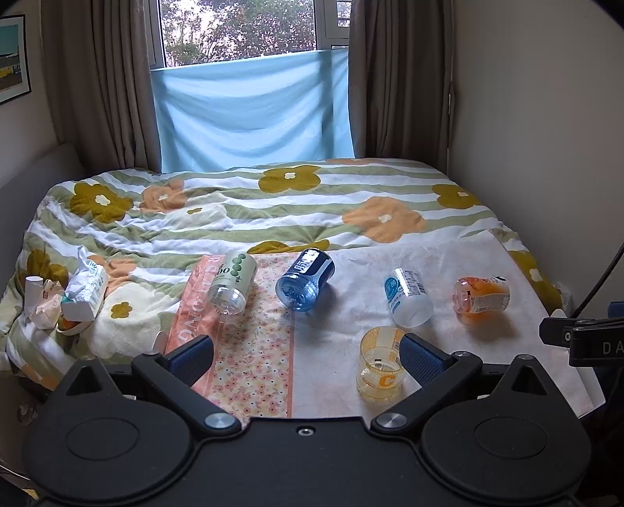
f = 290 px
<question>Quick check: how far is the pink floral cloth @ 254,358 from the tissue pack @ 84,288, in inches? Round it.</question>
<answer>About 22 in</answer>
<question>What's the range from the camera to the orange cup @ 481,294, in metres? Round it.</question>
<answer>About 0.38 m</answer>
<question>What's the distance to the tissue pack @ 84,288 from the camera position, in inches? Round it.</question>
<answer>About 24 in</answer>
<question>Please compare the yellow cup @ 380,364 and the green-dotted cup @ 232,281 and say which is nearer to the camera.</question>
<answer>The yellow cup</answer>
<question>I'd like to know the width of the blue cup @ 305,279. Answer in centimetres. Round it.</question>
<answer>About 6 cm</answer>
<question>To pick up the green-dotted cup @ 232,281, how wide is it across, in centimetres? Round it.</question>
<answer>About 6 cm</answer>
